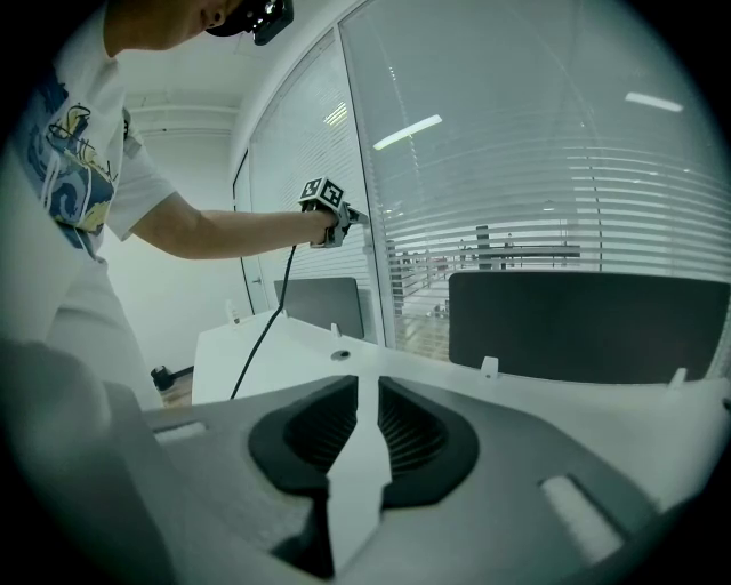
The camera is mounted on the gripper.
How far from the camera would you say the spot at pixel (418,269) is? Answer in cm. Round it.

45

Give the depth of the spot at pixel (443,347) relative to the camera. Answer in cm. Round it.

44

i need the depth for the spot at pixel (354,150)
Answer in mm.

469

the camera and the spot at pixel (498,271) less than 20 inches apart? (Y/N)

Y

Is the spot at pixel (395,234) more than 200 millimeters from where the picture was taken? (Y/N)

Y

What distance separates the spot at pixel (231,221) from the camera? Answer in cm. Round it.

24

